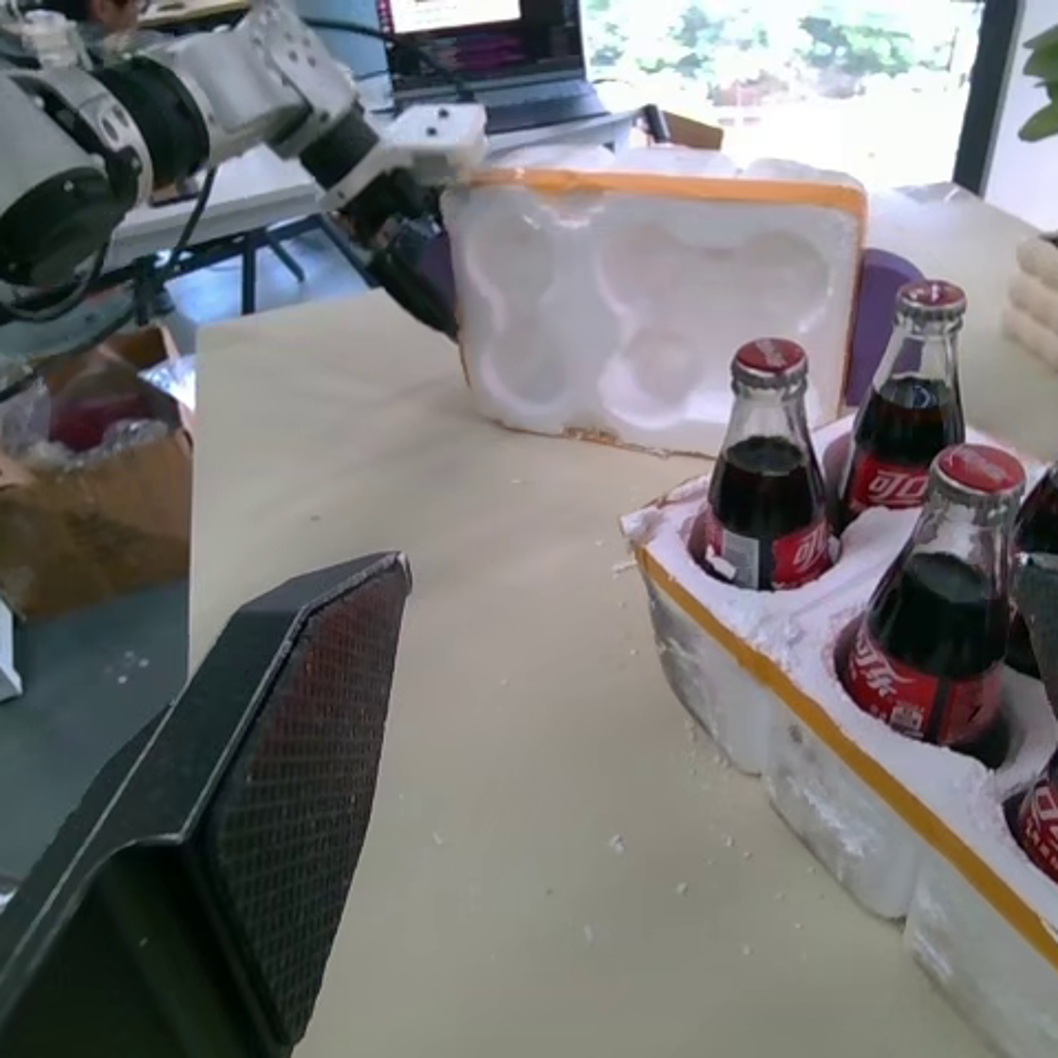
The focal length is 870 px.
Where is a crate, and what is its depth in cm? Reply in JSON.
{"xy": [642, 309], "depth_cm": 52.8}
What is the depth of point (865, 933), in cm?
33.6
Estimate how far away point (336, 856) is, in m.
0.08
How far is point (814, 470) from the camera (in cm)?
34.4
